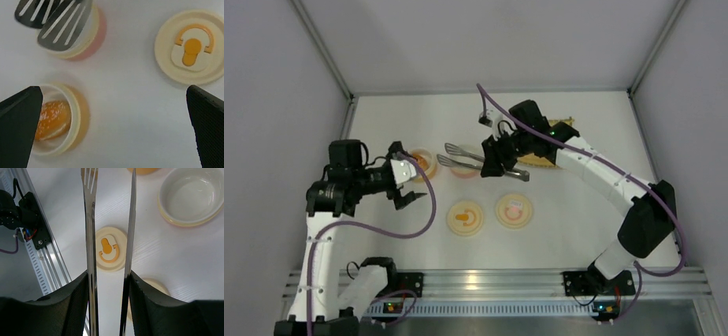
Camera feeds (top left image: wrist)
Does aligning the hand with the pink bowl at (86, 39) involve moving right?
no

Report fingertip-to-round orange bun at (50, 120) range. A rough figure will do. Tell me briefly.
Approximately 10 in.

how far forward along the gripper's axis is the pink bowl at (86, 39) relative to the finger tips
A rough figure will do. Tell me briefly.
Around 8 in to go.

